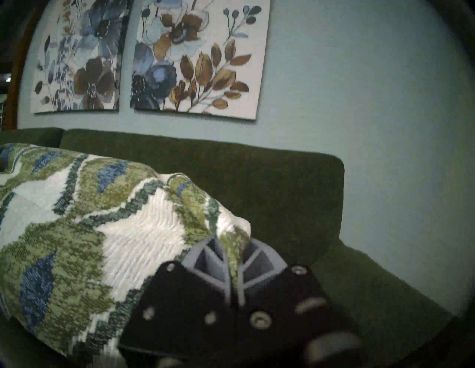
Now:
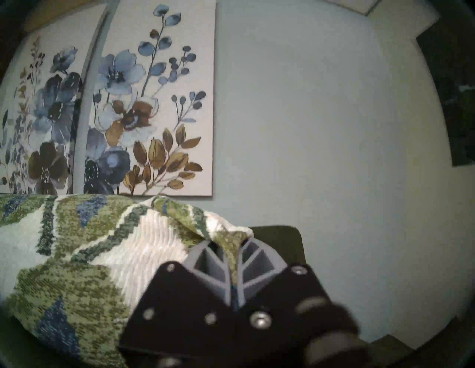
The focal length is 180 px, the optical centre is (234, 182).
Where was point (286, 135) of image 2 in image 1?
[346, 64]
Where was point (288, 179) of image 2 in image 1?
[339, 114]
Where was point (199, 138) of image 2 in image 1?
[249, 55]
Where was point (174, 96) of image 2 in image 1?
[226, 9]
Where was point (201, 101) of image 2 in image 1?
[255, 16]
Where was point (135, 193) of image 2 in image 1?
[180, 109]
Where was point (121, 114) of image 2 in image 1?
[169, 28]
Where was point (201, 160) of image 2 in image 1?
[248, 80]
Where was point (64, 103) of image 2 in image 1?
[112, 20]
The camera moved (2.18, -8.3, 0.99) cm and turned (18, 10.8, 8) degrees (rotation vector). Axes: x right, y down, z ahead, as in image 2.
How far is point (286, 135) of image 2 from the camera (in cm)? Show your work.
Same point in image 1: (346, 64)
Lens distortion: too large to triangulate
Depth ≈ 90.7 cm
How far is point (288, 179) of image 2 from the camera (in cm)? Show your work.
Same point in image 1: (339, 114)
Lens distortion: too large to triangulate
Depth ≈ 89.4 cm
